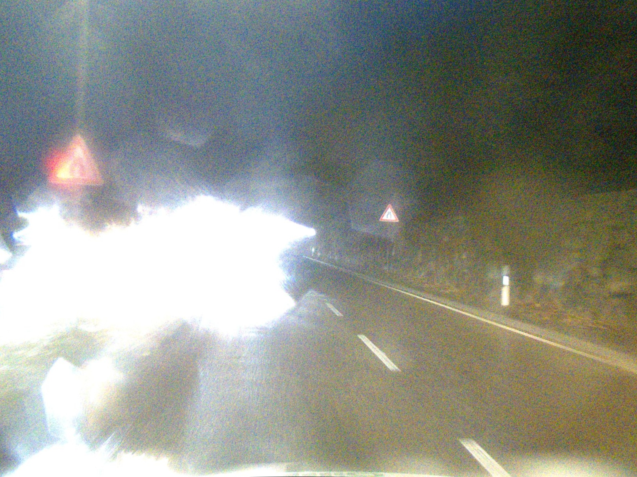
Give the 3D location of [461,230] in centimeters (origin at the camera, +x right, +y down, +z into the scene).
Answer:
(450, -23, 2035)

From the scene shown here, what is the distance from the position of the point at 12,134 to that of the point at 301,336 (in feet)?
17.9

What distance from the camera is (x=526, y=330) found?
38.8 feet

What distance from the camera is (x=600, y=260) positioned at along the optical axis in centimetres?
1169

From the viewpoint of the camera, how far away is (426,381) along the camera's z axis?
7528mm

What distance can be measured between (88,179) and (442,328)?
6633 millimetres

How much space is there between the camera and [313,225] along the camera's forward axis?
221ft

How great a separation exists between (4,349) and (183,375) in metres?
2.54

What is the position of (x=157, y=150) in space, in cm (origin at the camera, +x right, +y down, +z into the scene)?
(-261, -137, 1033)

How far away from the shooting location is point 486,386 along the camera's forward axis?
729 cm

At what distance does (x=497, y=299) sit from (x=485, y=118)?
12.6 meters

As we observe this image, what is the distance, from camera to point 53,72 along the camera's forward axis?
973cm

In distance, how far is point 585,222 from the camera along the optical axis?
12.8 meters

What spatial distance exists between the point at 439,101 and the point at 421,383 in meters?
32.0

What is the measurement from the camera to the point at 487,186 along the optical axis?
2938 cm

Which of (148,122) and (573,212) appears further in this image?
(573,212)

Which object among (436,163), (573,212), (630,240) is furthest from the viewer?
(436,163)

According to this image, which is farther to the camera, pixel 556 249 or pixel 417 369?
pixel 556 249

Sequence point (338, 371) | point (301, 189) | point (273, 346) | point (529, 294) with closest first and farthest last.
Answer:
point (338, 371)
point (273, 346)
point (529, 294)
point (301, 189)

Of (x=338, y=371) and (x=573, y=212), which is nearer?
(x=338, y=371)

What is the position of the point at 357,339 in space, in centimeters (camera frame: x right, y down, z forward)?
(63, 156, 1045)

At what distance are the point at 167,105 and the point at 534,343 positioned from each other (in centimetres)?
693

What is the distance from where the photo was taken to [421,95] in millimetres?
38678
